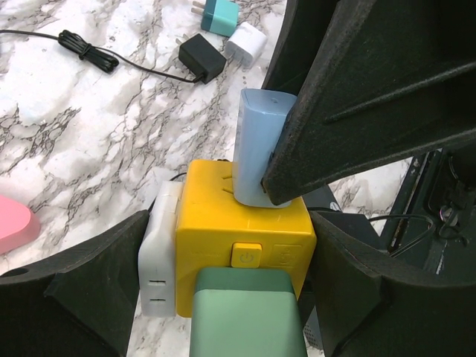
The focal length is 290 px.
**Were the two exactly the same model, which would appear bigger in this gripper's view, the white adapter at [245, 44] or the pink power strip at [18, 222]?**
the pink power strip

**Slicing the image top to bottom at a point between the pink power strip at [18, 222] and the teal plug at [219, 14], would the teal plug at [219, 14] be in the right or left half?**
right

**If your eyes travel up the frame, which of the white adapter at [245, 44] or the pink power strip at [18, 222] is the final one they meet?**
the white adapter

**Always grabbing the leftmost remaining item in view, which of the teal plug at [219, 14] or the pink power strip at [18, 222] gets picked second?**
the teal plug

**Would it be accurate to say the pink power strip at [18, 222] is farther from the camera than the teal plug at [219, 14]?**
no

